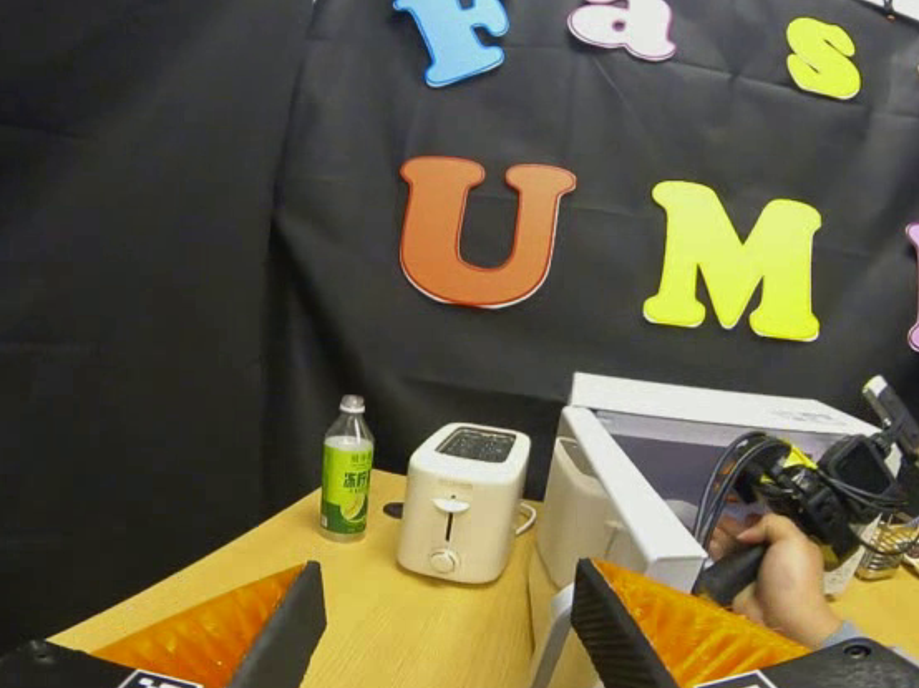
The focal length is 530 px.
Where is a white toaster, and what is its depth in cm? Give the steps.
Pixel: (466, 466)
Endpoints: (407, 493), (517, 511)
Size in pixels = √((517 - 407)² + (511 - 493)²) = 111 px
Real size ≈ 12.3 cm
Distance from the camera = focal length × real size / size in pixels = 530 × 12.3 / 111 = 58.7 cm
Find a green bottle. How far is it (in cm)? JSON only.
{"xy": [349, 441], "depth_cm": 61.9}
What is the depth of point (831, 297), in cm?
85.3
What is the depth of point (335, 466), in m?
0.618
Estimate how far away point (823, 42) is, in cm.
84.6
